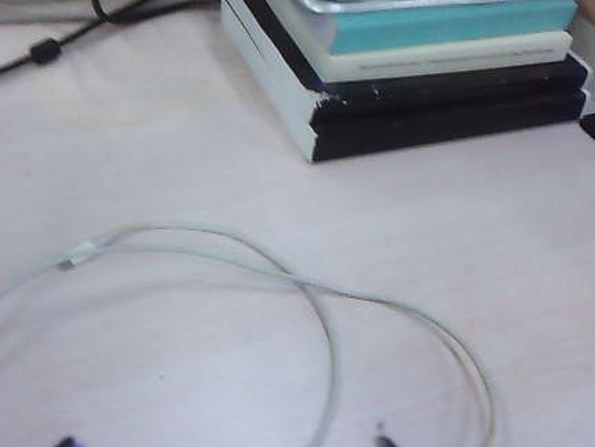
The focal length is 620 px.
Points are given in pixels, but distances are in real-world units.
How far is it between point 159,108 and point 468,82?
25.9 cm

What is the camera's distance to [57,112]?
47.0 centimetres

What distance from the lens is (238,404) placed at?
1.117 feet

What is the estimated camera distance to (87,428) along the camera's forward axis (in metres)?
0.316

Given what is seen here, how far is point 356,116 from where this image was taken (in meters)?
0.487

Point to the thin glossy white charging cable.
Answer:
(332, 355)

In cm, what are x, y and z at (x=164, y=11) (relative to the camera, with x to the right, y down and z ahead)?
(-12.8, -20.3, 59.3)

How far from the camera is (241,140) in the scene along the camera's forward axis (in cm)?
49.0

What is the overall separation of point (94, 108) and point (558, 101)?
0.407 meters

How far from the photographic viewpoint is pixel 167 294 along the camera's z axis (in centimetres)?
37.9

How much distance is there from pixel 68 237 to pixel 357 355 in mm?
194

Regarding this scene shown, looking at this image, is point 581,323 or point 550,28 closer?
point 581,323

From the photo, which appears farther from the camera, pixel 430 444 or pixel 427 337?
pixel 427 337

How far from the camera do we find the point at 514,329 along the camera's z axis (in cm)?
41.5

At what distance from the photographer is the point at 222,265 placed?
15.84 inches

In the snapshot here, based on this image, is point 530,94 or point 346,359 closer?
point 346,359

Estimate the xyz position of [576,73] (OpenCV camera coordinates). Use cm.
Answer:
(25.4, -13.7, 57.3)

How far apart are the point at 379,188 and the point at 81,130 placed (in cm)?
22.9
